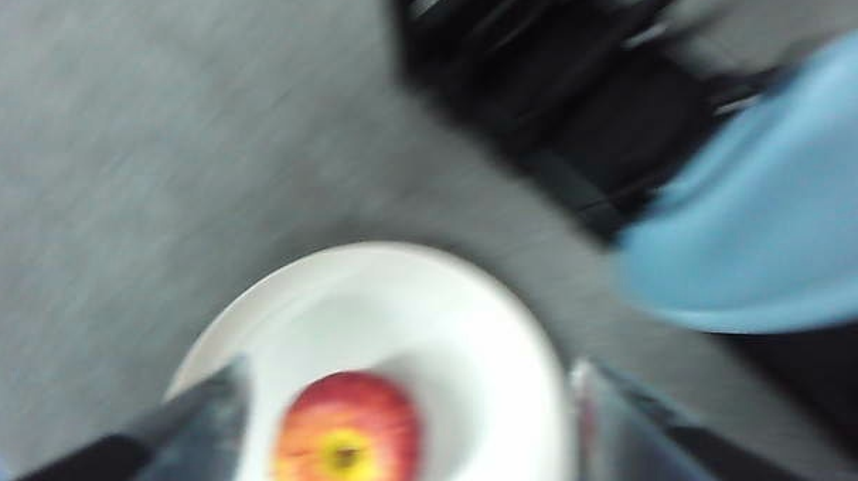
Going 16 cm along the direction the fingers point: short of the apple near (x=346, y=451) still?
no
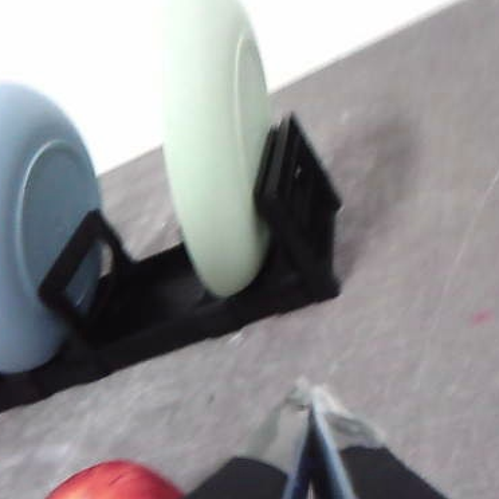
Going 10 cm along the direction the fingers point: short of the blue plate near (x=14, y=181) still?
yes
